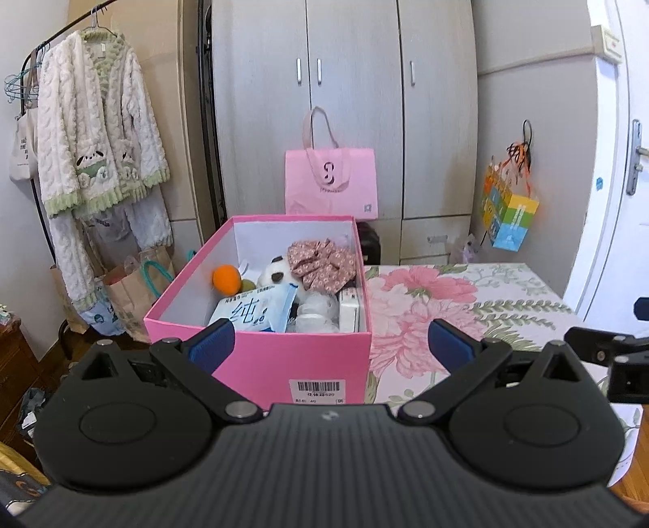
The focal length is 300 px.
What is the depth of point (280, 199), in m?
1.136
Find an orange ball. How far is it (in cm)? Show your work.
Pixel: (226, 278)
Edge pixels: (213, 287), (240, 274)
Span in the image = sqrt((240 - 213)**2 + (287 - 274)**2) = 30 px
Real span ~ 4.1 cm
Distance from the camera = focal length * real span / span in the image = 300 * 4.1 / 30 = 41.0 cm
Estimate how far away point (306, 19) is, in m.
0.861
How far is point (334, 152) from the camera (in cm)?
101.9
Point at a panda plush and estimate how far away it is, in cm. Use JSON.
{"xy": [275, 277], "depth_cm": 39.7}
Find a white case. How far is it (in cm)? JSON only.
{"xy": [349, 311], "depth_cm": 33.8}
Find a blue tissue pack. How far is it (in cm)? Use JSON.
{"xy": [254, 311], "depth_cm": 34.9}
